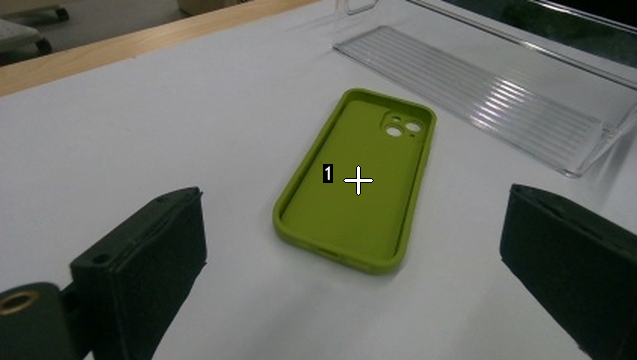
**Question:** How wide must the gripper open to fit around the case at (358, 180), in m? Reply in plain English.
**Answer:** In reality, the case at (358, 180) is 0.08 meters wide.

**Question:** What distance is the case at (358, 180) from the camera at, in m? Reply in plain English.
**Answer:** From the lens, the case at (358, 180) is about 0.22 meters away.

